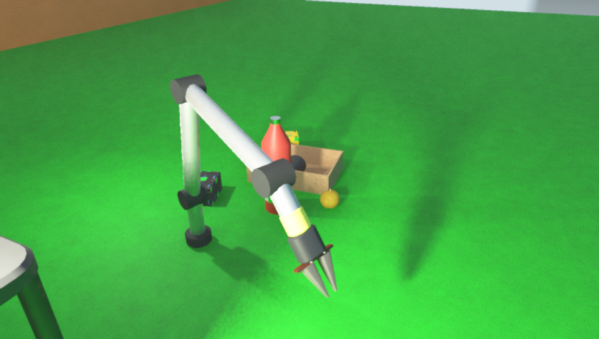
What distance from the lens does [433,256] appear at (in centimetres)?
119.0

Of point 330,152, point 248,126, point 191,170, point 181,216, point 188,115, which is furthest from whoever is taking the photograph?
point 248,126

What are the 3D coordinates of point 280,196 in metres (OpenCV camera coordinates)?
(-0.034, 0.049, 0.784)

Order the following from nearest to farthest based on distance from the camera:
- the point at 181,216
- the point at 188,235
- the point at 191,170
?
1. the point at 191,170
2. the point at 188,235
3. the point at 181,216

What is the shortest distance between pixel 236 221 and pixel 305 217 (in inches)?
23.12

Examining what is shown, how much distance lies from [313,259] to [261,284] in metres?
0.348

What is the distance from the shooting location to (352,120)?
6.770 feet

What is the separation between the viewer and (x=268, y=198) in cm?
135.7

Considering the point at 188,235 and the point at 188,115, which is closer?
the point at 188,115

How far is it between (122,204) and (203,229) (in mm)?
380

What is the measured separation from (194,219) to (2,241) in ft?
2.249

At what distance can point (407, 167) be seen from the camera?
5.383ft

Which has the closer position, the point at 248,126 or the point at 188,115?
the point at 188,115

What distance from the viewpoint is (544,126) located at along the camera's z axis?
197.2 cm

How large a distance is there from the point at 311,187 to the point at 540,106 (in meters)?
1.432

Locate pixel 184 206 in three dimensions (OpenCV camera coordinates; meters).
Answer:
(-0.311, 0.101, 1.174)

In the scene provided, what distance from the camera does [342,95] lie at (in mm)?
2381

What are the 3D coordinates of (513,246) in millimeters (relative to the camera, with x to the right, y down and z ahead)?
(607, 217, 1224)

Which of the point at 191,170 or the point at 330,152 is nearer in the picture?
the point at 191,170

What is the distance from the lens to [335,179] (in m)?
1.540

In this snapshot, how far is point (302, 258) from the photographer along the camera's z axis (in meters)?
0.794

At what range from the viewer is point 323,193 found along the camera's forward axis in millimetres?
1384

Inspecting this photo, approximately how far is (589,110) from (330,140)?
52.91 inches
